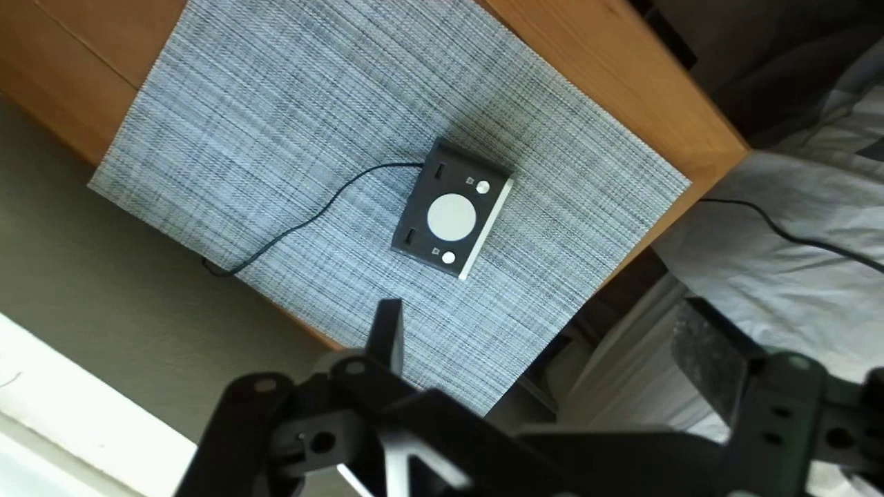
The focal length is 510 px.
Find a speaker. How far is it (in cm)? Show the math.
Position in the image: (452, 214)
Opposite edges: (427, 264), (476, 155)
Apparent span = √((476 - 427)² + (264 - 155)²) = 120 px
Actual span ≈ 9.9 cm
Distance = focal length · actual span / apparent span = 510 · 9.9 / 120 = 42.1 cm
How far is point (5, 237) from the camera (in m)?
0.429
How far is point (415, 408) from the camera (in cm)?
9.3
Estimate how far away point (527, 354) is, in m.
0.525
